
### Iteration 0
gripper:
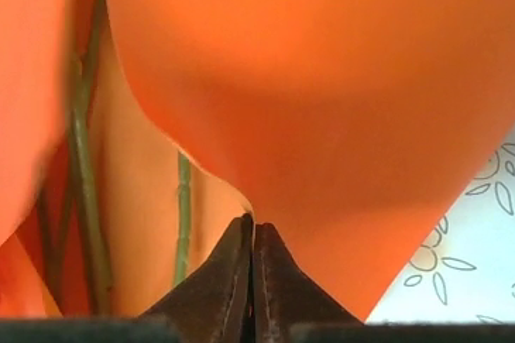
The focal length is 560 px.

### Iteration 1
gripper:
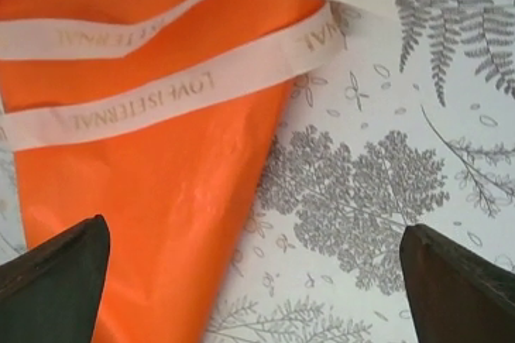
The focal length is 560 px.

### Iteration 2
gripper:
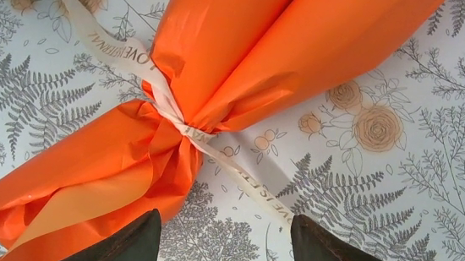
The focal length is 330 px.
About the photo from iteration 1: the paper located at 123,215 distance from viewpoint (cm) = 35.4
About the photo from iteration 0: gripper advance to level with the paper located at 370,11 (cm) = 5.9
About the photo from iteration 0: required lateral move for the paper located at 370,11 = right
